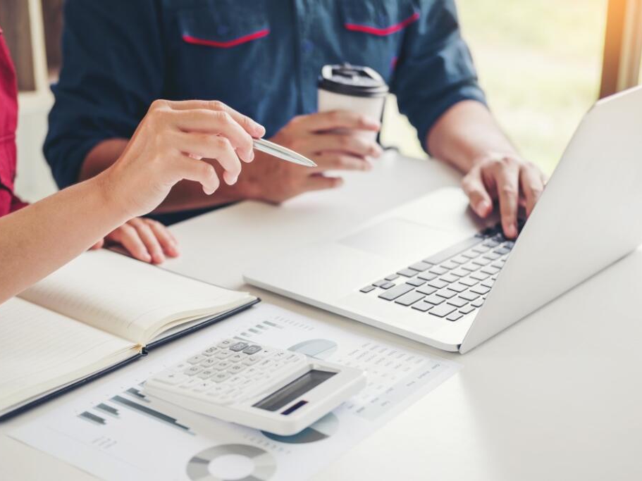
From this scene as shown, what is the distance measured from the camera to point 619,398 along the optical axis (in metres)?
0.70

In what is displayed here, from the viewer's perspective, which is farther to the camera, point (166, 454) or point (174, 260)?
point (174, 260)

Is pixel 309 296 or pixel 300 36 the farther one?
pixel 300 36

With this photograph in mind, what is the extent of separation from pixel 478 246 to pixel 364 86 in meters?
0.28

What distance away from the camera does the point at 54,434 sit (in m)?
0.63

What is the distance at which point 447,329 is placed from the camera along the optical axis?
0.80 metres

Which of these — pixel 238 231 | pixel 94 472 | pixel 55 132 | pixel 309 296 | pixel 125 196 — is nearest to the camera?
pixel 94 472

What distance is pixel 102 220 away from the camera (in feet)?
2.45

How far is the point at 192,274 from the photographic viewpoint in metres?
0.97

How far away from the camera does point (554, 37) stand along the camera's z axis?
3.98 meters

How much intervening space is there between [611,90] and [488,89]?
243cm

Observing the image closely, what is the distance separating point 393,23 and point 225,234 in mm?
684

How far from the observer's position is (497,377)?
0.74m

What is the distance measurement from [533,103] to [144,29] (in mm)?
3218

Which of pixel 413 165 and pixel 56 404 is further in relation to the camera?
pixel 413 165

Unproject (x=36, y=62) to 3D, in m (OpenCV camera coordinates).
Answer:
(-0.81, -0.50, 2.17)

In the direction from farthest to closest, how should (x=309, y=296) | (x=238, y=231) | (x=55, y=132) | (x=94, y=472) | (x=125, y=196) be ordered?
(x=55, y=132), (x=238, y=231), (x=309, y=296), (x=125, y=196), (x=94, y=472)

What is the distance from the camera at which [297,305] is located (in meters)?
0.89

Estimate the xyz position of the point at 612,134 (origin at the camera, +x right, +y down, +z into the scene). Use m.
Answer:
(0.28, -0.10, 0.74)

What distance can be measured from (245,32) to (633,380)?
95 centimetres

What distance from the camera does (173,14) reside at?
53.2 inches

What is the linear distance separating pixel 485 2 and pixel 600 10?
0.57 m

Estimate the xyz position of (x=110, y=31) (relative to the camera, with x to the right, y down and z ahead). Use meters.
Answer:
(-0.36, -0.36, 1.32)
